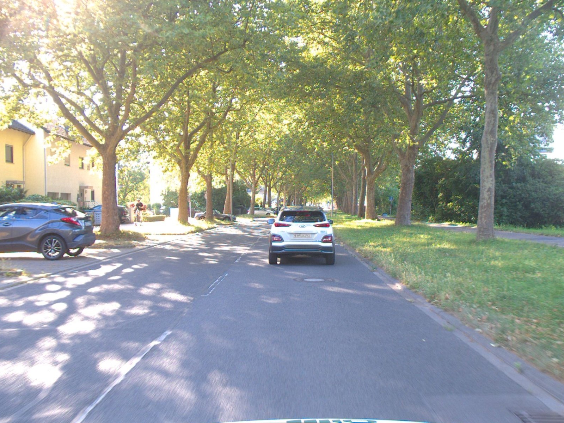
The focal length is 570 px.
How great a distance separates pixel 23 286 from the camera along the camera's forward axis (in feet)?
36.8

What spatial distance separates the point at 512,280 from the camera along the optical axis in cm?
938

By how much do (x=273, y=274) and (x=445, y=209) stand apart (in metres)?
35.2

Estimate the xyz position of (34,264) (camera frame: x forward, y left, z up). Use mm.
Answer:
(15316, 6539, -1331)

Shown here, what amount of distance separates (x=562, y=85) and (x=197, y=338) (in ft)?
82.6

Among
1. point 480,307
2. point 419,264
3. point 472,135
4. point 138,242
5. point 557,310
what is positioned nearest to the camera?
point 557,310

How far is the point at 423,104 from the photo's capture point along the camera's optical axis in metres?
35.7

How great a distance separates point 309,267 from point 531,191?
1222 inches

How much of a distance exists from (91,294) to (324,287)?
13.9 ft

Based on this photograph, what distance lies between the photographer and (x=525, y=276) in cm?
1009

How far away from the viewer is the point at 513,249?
1483 cm

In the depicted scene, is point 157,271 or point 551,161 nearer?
point 157,271

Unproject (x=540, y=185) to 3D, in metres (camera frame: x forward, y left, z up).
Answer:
(40.41, -18.61, 1.79)

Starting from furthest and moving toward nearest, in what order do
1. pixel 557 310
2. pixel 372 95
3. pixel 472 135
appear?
pixel 472 135, pixel 372 95, pixel 557 310

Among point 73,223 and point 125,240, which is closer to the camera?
point 73,223

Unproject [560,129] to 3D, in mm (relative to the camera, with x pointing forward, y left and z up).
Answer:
(28643, -14250, 3974)

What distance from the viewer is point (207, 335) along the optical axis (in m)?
6.93

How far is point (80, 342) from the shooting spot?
6619 mm

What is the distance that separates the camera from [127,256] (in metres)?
17.6

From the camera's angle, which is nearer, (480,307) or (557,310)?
(557,310)

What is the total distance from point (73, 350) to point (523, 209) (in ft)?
129

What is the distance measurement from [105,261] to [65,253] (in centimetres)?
110

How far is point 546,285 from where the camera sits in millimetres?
8856
